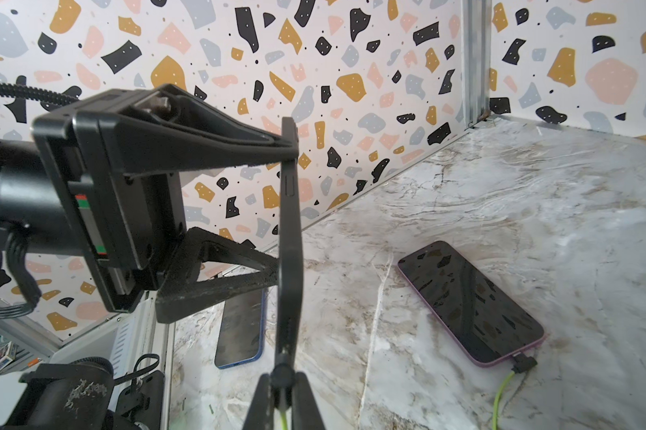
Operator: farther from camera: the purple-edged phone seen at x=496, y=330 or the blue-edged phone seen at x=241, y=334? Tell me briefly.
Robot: That would be the blue-edged phone.
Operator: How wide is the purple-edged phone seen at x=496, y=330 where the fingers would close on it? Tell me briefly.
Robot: Close to 2.8 inches.
